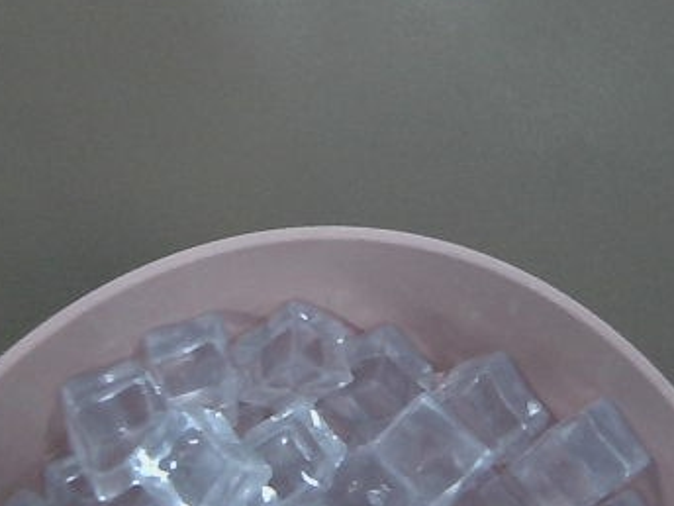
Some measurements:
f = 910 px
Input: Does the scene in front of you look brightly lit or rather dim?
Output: Rather dim
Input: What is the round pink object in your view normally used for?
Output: It is normally used for holding things.
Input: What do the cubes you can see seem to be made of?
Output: They seem to be made of ice or a clear plastic that looks like it.
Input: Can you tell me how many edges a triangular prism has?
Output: Nine edges
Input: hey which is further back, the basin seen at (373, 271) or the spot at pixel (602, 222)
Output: spot at pixel (602, 222)
